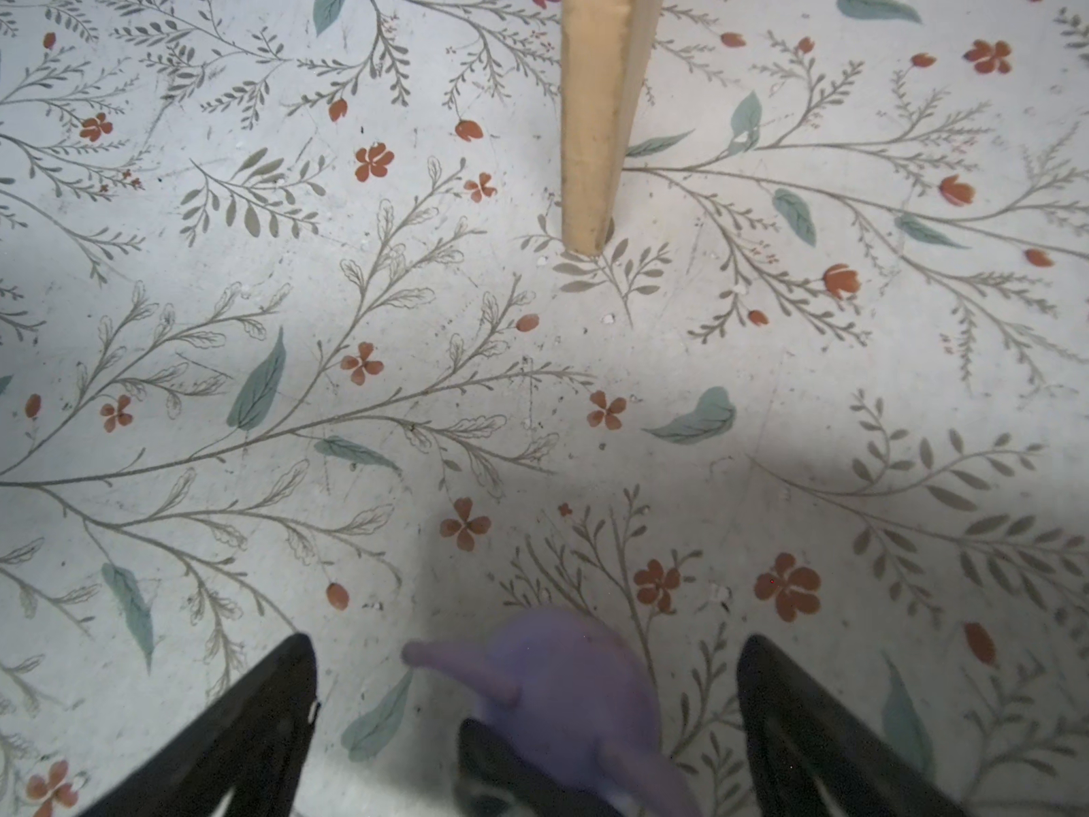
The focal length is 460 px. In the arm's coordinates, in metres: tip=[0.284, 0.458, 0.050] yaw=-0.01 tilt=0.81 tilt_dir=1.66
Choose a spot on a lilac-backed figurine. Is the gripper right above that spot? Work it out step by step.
Lilac-backed figurine: at (555, 694)
Spot straight below the gripper: (522, 659)
Error right in the image: about 0.008 m
Error up in the image: about -0.003 m
Image right, in the arm's axes = (cos(yaw), sin(yaw)) = (cos(-0.01), sin(-0.01)) = (1.000, -0.010)
Image up, in the arm's axes = (-sin(yaw), cos(yaw)) = (0.010, 1.000)
Move = error right * image right + error up * image up = 0.008 * (1.000, -0.010) + (-0.003) * (0.010, 1.000) = (0.008, -0.003) m
Target = tip + move = (0.284, 0.458) + (0.008, -0.003) = (0.292, 0.455) m
Distance to move = sqrt(0.008^2 + (-0.003)^2) = 0.009 m
Lined up (within 0.02 m)? 0.009 < 0.02, so yes
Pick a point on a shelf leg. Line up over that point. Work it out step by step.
Shelf leg: at (598, 128)
Spot straight below the gripper: (522, 659)
Error right in the image: about 0.021 m
Error up in the image: about 0.110 m
Image right, in the arm's axes = (cos(yaw), sin(yaw)) = (cos(-0.01), sin(-0.01)) = (1.000, -0.010)
Image up, in the arm's axes = (-sin(yaw), cos(yaw)) = (0.010, 1.000)
Move = error right * image right + error up * image up = 0.021 * (1.000, -0.010) + 0.110 * (0.010, 1.000) = (0.022, 0.110) m
Target = tip + move = (0.284, 0.458) + (0.022, 0.110) = (0.306, 0.568) m
Distance to move = sqrt(0.022^2 + 0.110^2) = 0.112 m
Lined up to begin with (within 0.02 m)? 0.112 >= 0.02, so no
